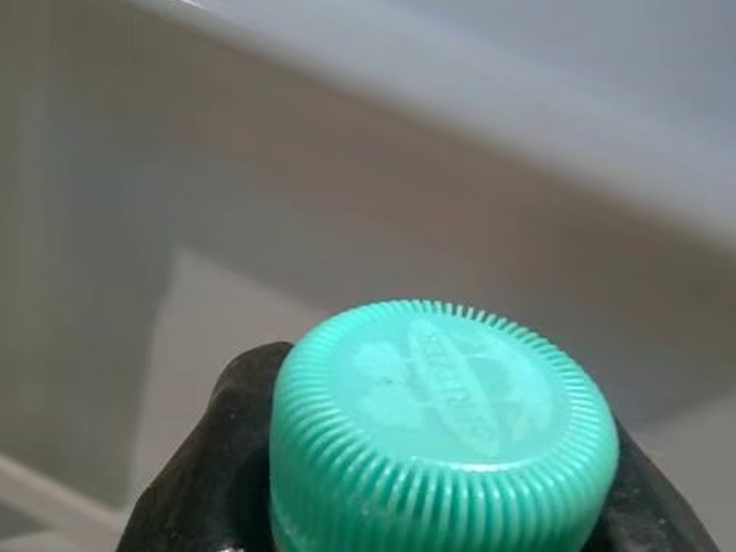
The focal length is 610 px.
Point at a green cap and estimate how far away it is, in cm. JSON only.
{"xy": [446, 441], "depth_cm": 5.7}
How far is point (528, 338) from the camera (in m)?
0.071
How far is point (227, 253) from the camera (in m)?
0.254
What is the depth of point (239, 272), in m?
0.257
